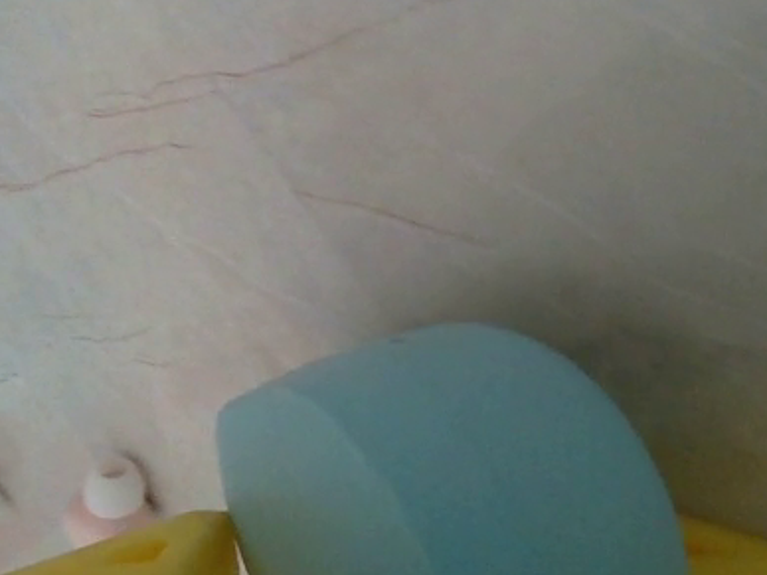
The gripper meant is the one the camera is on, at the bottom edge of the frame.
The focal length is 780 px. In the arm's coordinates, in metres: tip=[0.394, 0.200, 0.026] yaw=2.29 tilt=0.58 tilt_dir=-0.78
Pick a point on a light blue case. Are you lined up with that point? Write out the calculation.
Light blue case: at (455, 552)
Going straight down, the gripper lands at: (418, 550)
Offset right in the picture ≈ 0.015 m
Offset up in the picture ≈ 0.028 m
Picture right, in the arm's axes = (cos(yaw), sin(yaw)) = (cos(2.29), sin(2.29)) = (-0.659, 0.752)
Picture up, in the arm's axes = (-sin(yaw), cos(yaw)) = (-0.752, -0.659)
Move = offset right * picture right + offset up * picture up = 0.015 * (-0.659, 0.752) + 0.028 * (-0.752, -0.659) = (-0.031, -0.007) m
New position = tip + move = (0.394, 0.200) + (-0.031, -0.007) = (0.363, 0.193) m
Length of the move = sqrt((-0.031)^2 + (-0.007)^2) = 0.032 m
Lined up (within 0.02 m)? 0.032 >= 0.02, so no
